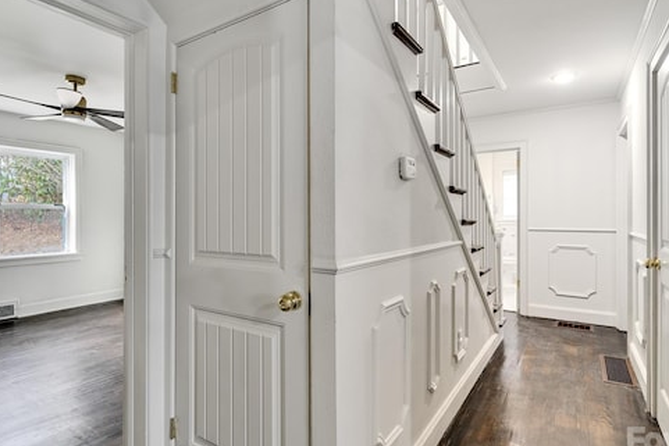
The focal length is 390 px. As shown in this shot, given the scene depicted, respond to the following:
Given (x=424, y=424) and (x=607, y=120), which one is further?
(x=607, y=120)

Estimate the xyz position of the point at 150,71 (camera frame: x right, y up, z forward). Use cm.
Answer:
(-76, 62, 158)

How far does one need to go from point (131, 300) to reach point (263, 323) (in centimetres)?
66

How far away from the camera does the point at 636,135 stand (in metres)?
2.85

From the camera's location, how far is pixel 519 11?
2386 mm

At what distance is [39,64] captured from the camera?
9.87 ft

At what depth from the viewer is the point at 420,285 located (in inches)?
72.4

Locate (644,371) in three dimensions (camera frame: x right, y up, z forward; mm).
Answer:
(1963, -940, 2582)

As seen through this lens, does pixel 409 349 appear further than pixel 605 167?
No

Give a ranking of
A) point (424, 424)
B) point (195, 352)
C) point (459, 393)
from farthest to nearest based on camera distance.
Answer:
point (459, 393) → point (424, 424) → point (195, 352)

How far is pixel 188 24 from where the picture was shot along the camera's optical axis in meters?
1.56

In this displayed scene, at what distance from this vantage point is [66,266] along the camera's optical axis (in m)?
4.89

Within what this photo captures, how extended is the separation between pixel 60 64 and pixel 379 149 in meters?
2.98

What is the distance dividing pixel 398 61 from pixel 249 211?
849 mm

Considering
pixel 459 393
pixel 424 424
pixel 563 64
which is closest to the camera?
pixel 424 424

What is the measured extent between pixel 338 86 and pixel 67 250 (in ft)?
16.9

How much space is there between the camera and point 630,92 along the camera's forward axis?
3091 millimetres

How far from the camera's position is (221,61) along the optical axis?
1.47 metres

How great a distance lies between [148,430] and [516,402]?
2058 mm

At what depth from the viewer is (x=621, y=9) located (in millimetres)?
2355

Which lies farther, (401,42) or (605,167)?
(605,167)

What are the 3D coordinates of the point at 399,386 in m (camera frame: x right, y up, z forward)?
(0.26, -0.66, 1.63)

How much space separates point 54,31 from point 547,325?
4.89 m
